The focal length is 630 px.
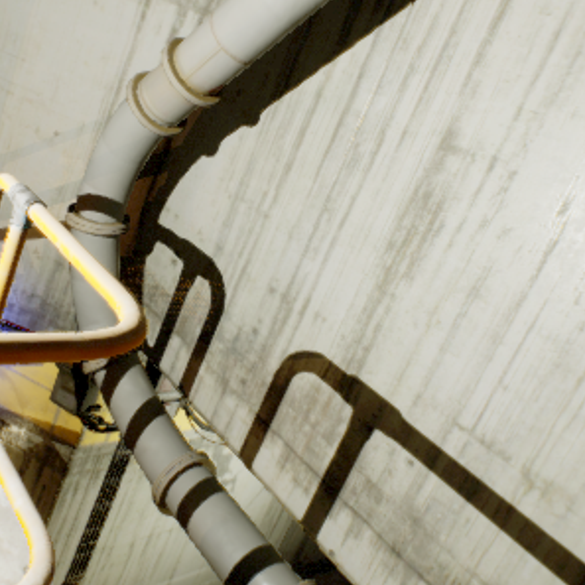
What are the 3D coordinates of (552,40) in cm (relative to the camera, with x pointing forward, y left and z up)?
(434, -169, 170)

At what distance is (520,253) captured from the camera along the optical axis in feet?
14.6

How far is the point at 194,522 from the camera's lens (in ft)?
18.3

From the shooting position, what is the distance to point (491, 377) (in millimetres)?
4589

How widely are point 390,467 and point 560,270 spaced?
1901 millimetres

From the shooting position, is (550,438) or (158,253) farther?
(158,253)

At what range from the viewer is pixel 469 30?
4.69 meters

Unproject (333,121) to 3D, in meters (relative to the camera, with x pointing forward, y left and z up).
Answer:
(5.44, -0.33, 1.51)

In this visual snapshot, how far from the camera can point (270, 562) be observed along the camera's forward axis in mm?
5280

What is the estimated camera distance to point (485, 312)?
4.62m

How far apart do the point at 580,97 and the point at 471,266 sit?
129cm

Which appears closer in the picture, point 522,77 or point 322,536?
point 522,77

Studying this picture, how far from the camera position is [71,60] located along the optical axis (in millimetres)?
6743

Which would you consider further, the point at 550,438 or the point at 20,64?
the point at 20,64

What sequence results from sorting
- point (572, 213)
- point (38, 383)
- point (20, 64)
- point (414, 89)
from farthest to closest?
point (38, 383) → point (20, 64) → point (414, 89) → point (572, 213)

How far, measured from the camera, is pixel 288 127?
227 inches

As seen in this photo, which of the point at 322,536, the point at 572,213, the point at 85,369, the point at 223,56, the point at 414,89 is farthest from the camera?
the point at 85,369

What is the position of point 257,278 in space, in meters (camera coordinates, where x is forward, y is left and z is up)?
(5.97, 0.37, 0.16)

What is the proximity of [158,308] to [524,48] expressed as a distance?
435 cm

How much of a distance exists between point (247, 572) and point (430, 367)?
2.18m

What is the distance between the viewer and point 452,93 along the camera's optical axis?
4771 mm

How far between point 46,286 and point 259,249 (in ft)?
10.4

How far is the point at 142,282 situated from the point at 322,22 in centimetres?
343
